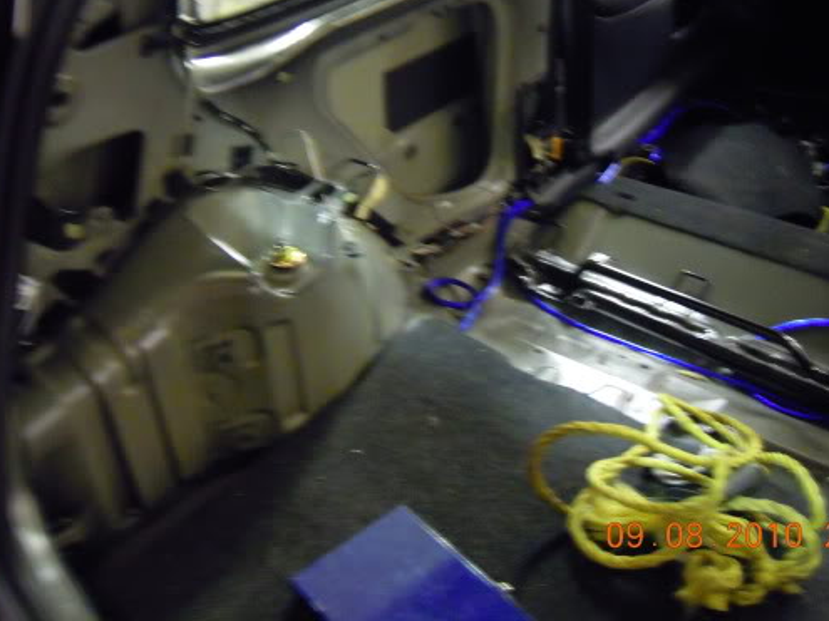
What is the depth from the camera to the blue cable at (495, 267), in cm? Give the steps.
Edges: (530, 199), (444, 308)
Physical size parallel to the image plane ≈ 23.7 cm
Size in the image = √((530 − 444)² + (308 − 199)²) = 139 px
Focal length ≈ 870 px
Depth = focal length × physical size / size in the image = 870 × 23.7 / 139 = 148.3 cm
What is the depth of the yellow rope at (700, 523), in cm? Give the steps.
Edges: (541, 433), (821, 564)
Physical size parallel to the image plane ≈ 35.3 cm
Size in the image = √((821 − 541)² + (564 − 433)²) = 309 px
Depth = focal length × physical size / size in the image = 870 × 35.3 / 309 = 99.4 cm
